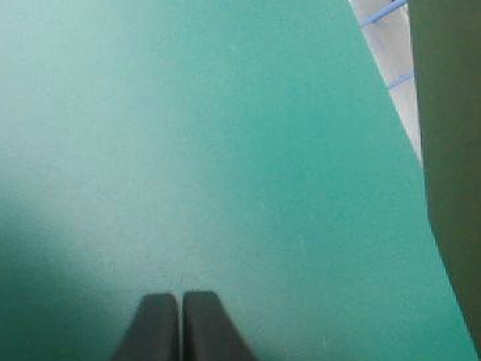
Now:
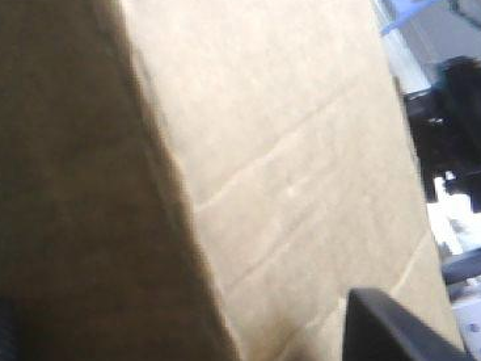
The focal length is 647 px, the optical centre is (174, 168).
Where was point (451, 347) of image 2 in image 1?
on the gripper
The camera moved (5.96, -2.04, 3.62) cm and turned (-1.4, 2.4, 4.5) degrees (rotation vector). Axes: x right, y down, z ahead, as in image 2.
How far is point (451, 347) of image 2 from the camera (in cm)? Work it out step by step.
In image 1: it moves with the camera, so can't triangulate
Depth by eye ~ 9.3 cm
